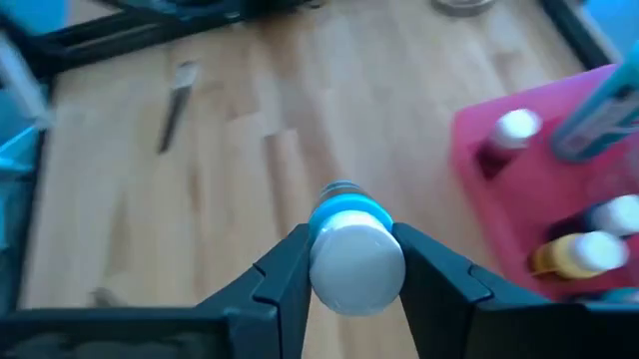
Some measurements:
Check which of point (306,27) and point (95,262) is farther from the camera.
a. point (95,262) b. point (306,27)

b

Could you work out the distance between point (306,27) and point (266,160)?
a. 22.2 centimeters b. 47.7 centimeters

a

From the viewpoint of this shot, is point (266,160) under 54 centimeters away?
a. Yes b. No

a

